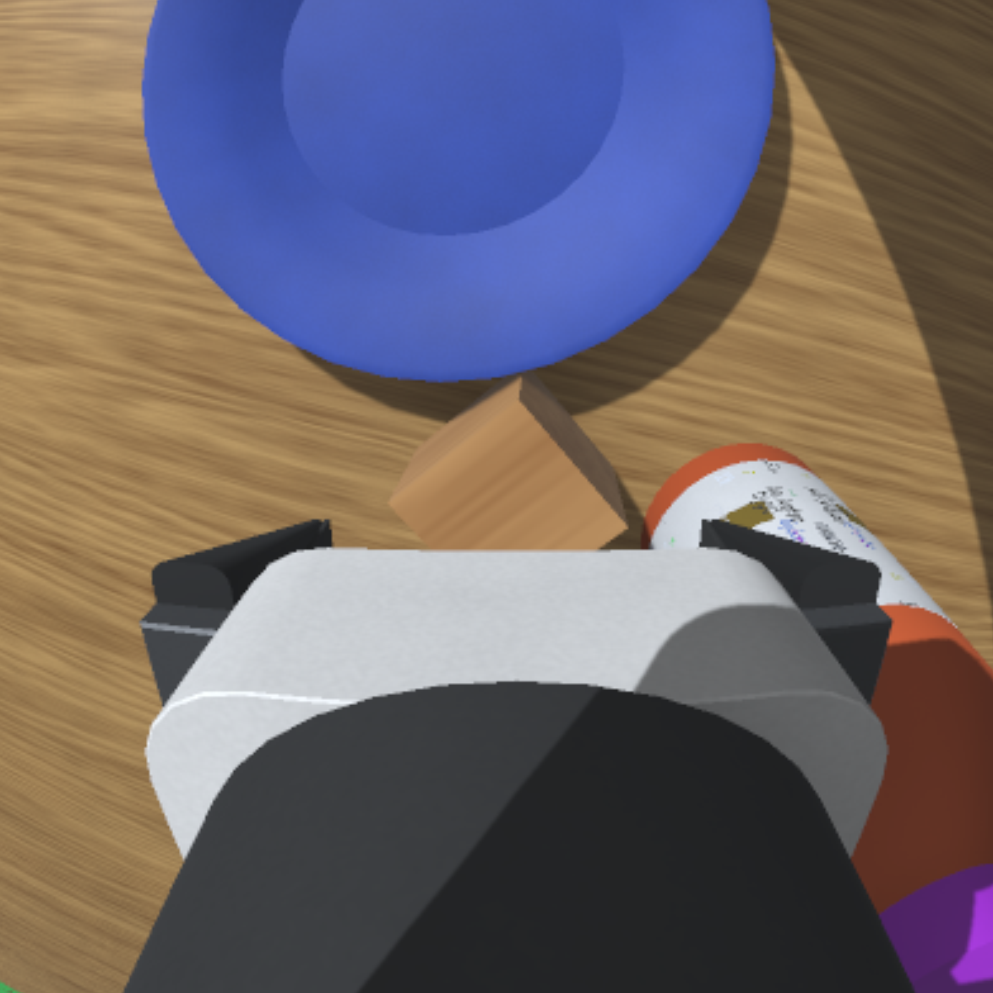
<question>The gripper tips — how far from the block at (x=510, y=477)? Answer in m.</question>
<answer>About 0.035m</answer>
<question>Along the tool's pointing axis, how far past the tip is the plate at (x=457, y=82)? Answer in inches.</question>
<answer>About 2.7in</answer>
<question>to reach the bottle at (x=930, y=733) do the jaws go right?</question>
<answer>Yes</answer>
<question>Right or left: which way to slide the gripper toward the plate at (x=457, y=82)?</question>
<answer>Left</answer>
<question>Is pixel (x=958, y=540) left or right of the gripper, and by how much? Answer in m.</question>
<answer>0.154m right</answer>
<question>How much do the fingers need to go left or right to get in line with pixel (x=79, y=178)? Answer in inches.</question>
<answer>5.5in left</answer>
